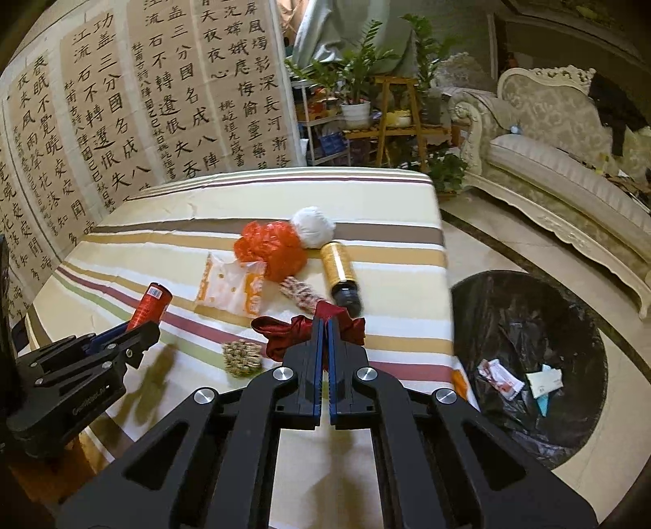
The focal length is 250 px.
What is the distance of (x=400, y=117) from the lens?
105.5cm

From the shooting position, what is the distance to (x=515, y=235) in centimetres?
113.4

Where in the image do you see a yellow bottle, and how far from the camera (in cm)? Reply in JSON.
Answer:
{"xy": [342, 272], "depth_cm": 19.8}

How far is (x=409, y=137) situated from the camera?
117.8 cm

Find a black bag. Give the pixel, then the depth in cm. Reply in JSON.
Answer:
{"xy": [529, 357], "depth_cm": 23.9}

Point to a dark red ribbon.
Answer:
(285, 336)

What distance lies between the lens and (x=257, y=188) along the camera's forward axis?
1.287 feet

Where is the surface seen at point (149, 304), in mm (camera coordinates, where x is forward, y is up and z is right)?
(160, -32, -137)

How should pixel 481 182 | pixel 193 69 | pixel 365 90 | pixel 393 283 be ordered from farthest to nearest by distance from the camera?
pixel 481 182, pixel 365 90, pixel 193 69, pixel 393 283

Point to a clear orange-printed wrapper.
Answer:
(231,287)

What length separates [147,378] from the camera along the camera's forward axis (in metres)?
0.159

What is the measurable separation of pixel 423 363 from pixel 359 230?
160mm

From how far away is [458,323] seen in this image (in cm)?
28.9

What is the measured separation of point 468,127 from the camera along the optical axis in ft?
3.968

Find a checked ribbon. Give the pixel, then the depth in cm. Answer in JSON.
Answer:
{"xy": [301, 290], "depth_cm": 19.9}

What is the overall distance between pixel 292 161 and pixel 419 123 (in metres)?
0.666

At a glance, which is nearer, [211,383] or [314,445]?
[314,445]

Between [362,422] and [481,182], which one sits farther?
[481,182]

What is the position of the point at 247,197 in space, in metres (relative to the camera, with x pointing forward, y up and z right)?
(0.374, 0.106, -0.123)

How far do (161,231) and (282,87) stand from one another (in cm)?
90.2

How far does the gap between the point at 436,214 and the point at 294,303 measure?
0.650 ft

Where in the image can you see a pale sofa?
[570, 170]

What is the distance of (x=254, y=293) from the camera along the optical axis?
198 mm
